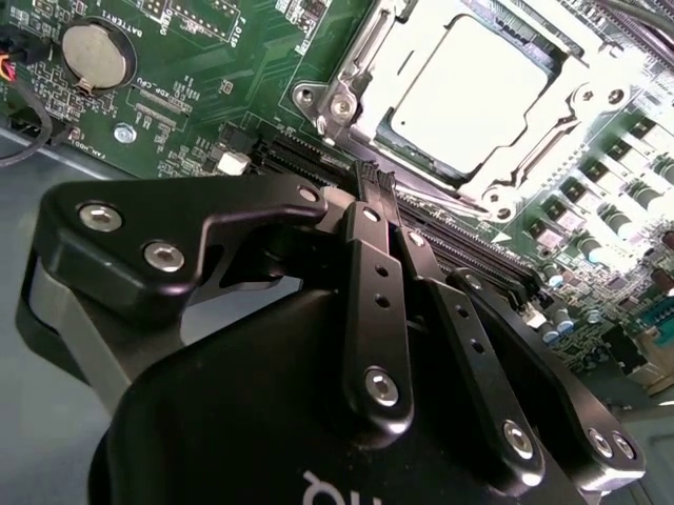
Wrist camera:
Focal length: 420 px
camera range to the spot at pixel (x=574, y=225)	17.0 cm
camera proximity the spot at pixel (x=185, y=76) vs the spot at pixel (x=76, y=215)	the spot at pixel (x=76, y=215)
the spot at pixel (x=225, y=33) camera distance	13.6 cm
line length the spot at pixel (x=76, y=215) to the spot at pixel (x=96, y=124)	10.1 cm
